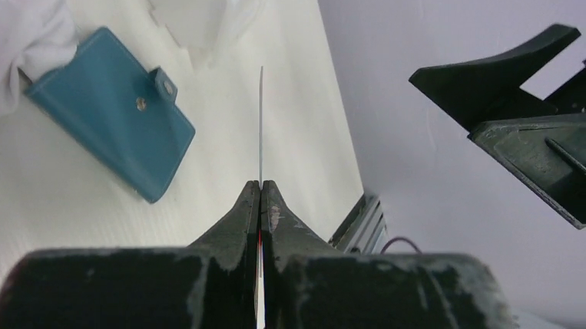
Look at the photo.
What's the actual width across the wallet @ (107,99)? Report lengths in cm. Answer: 9.8 centimeters
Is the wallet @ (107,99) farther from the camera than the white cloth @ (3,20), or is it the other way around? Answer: the wallet
